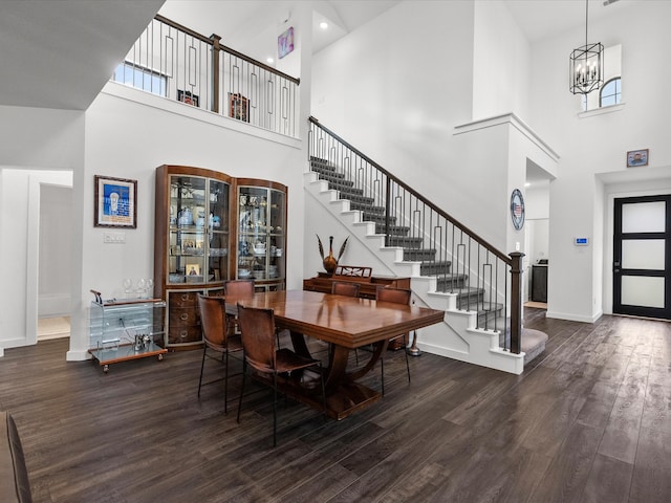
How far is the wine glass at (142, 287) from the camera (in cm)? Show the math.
Opposite edges: (143, 278), (141, 298)
Real size: about 23.9 cm
Size in pixels = sqrt((143 - 141)^2 + (298 - 278)^2) = 20 px
Focal length: about 350 px
Distance = focal length * real size / size in pixels = 350 * 23.9 / 20 = 418.2 cm
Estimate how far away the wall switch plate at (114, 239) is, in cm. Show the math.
Opposite edges: (103, 238), (126, 238)
Real size: about 26.5 cm
Size in pixels = 126 - 103 = 23 px
Distance = focal length * real size / size in pixels = 350 * 26.5 / 23 = 403.3 cm
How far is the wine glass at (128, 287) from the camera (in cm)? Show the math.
Opposite edges: (127, 278), (127, 298)
Real size: about 23.3 cm
Size in pixels = 298 - 278 = 20 px
Distance = focal length * real size / size in pixels = 350 * 23.3 / 20 = 407.8 cm
